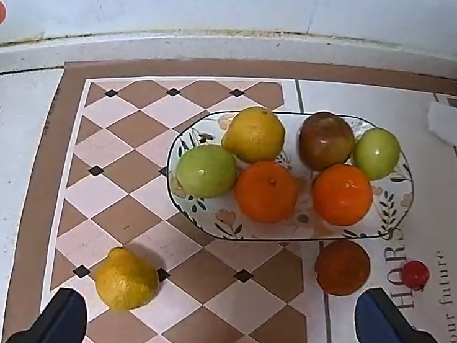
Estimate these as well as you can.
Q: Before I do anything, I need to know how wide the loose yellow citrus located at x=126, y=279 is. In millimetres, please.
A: 57 millimetres
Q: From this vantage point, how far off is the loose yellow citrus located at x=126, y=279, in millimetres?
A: 319 millimetres
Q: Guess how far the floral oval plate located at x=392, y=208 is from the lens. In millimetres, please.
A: 399 millimetres
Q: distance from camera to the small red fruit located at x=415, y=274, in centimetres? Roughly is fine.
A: 36 centimetres
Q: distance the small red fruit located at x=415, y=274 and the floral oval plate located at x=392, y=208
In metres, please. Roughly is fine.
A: 0.08 metres
